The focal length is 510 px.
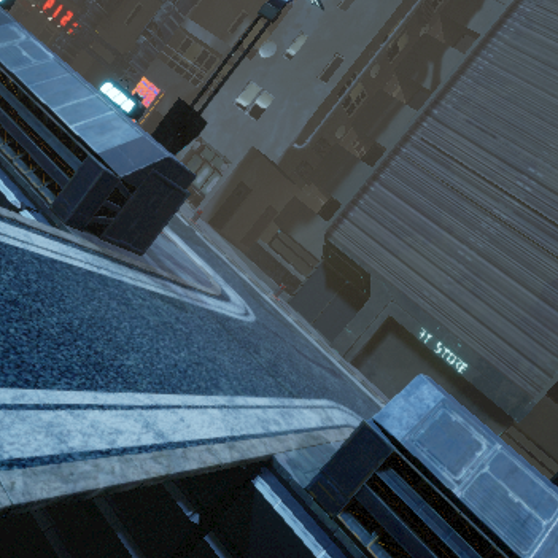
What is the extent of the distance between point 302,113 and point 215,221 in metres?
6.40

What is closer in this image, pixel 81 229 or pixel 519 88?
pixel 81 229

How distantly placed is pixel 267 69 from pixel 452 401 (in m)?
20.5

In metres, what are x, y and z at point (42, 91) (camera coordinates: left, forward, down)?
(4.44, 10.35, -3.52)

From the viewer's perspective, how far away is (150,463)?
4.54m

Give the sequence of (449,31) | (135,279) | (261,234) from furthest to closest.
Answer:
(261,234), (449,31), (135,279)

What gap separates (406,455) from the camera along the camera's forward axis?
5.92 m

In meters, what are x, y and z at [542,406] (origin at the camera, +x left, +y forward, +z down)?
(-9.37, 17.01, 4.53)

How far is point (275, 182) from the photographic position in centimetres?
2578

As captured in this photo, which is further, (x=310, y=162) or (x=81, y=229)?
(x=310, y=162)

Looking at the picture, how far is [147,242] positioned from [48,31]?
26.7 m

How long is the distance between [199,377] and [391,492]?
2998 millimetres

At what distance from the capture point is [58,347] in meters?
5.31

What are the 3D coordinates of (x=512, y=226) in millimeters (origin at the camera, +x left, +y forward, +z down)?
(-7627, 16068, -1662)

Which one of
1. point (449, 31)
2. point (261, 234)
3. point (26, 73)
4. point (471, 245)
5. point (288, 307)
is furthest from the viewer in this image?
point (261, 234)

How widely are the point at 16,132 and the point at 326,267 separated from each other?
11.7 metres

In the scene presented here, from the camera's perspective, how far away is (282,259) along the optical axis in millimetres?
22819

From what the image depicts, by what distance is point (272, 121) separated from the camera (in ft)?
75.0

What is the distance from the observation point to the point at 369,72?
75.3ft

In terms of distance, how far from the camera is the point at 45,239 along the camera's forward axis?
25.9ft

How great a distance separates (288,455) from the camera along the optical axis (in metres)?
6.84

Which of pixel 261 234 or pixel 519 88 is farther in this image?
pixel 261 234

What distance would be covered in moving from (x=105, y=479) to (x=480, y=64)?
61.0ft
